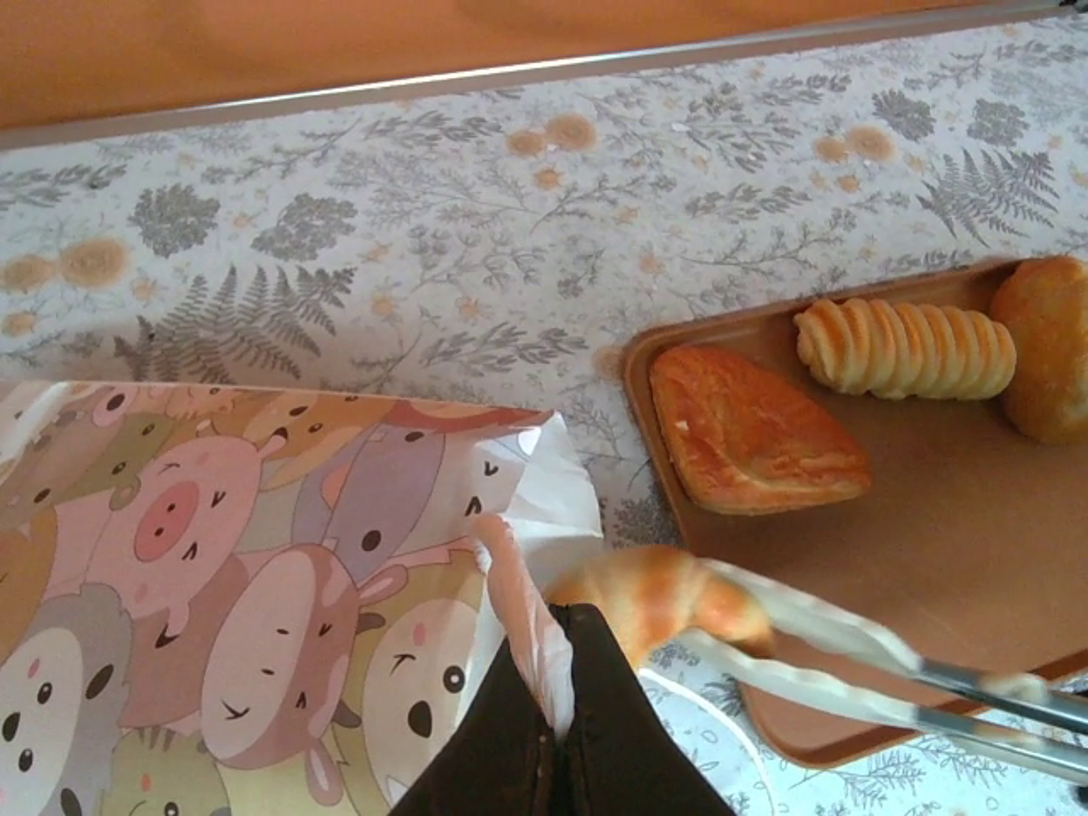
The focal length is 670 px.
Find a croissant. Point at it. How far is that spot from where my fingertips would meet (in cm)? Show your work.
Where the fingertips would meet: at (556, 635), depth ≈ 9.6 cm
Croissant: at (886, 349), depth ≈ 42.1 cm
Ahead = object depth − fingertip depth = 42.1 − 9.6 = 32.5 cm
Right of the fingertips ≈ 21.6 cm
Down from the fingertips ≈ -6.9 cm
Total distance = √(ahead² + right² + down²) = √(32.5² + 21.6² + (-6.9)²) = 39.6 cm
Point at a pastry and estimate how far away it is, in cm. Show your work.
Pixel: (753, 449)
Edge pixels: (665, 438), (830, 415)
Apparent span = √((830 − 665)² + (438 − 415)²) = 167 px
Real span ≈ 9.9 cm
Depth = focal length × real span ÷ apparent span = 670 × 9.9 ÷ 167 = 39.7 cm
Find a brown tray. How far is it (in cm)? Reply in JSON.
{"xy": [961, 551], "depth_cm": 40.9}
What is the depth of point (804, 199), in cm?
52.8
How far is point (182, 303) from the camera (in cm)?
43.0
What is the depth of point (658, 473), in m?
0.410
